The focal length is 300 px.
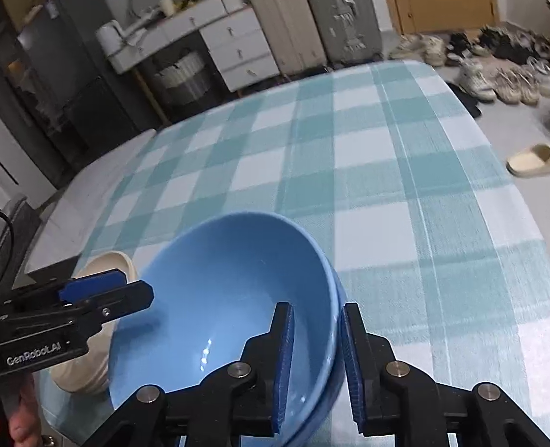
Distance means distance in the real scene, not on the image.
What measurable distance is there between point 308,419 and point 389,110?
16.67 inches

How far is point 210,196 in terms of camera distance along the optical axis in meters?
0.430

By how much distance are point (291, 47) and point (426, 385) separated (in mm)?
1854

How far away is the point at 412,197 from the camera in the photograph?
288 millimetres

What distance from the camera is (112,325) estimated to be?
328 millimetres

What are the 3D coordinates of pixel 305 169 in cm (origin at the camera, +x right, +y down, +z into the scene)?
(3.9, -7.1, 38.6)

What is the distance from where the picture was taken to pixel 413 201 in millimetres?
283

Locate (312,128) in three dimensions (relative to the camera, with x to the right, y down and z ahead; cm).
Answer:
(5.6, -14.7, 44.7)

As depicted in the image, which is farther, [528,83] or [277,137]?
[528,83]

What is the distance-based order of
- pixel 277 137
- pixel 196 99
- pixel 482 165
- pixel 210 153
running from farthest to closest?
pixel 196 99 > pixel 210 153 > pixel 277 137 > pixel 482 165

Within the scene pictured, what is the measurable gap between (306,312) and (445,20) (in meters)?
2.498

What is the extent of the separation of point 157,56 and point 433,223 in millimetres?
2399

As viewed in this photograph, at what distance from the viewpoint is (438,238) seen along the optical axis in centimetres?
24.6

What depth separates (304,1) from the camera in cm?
133.6

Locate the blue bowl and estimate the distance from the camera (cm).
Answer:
(223, 292), 22.5 cm

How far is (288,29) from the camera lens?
4.851ft

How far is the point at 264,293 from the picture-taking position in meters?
0.200

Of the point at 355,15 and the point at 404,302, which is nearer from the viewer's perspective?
the point at 404,302
